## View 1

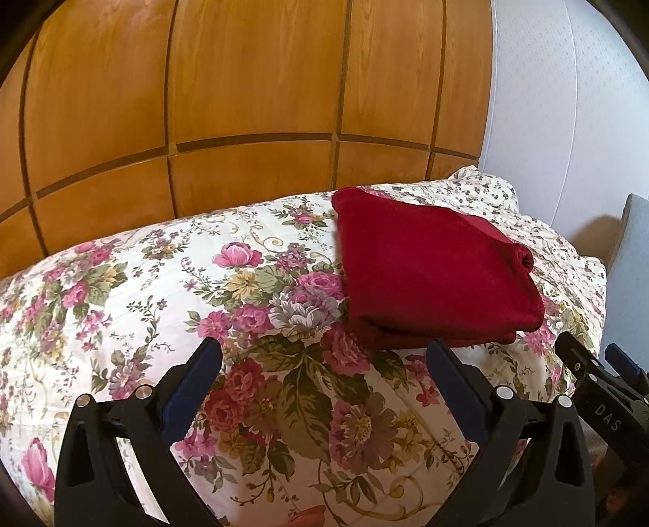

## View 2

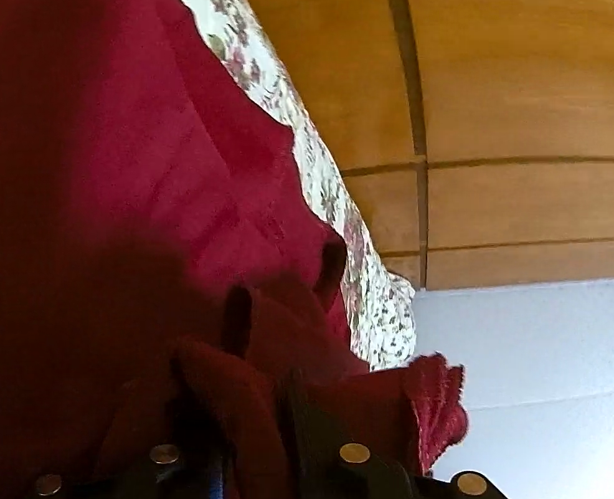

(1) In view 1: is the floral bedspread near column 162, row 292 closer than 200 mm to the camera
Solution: no
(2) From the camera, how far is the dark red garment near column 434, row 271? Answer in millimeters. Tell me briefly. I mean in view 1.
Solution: Close to 222 mm.
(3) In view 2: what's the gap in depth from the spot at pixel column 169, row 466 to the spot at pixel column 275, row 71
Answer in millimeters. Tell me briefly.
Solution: The spot at pixel column 275, row 71 is 243 mm farther back.
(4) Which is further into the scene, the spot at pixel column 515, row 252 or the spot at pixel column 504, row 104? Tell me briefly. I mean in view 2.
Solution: I'd go with the spot at pixel column 515, row 252.
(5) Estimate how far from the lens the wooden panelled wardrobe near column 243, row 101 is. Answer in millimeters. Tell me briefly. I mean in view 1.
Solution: That's 423 mm.
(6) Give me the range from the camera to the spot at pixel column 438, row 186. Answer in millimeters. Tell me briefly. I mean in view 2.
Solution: The spot at pixel column 438, row 186 sits about 709 mm away.
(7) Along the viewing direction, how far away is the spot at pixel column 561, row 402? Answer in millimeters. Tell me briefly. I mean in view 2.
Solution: Maybe 1075 mm.
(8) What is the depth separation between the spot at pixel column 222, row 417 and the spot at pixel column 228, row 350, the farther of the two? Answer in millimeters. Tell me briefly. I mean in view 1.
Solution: Roughly 52 mm farther from the camera.
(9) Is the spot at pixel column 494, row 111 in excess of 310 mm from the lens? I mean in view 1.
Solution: yes
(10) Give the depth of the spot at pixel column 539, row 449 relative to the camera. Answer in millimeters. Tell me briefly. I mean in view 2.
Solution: 1040 mm, roughly.
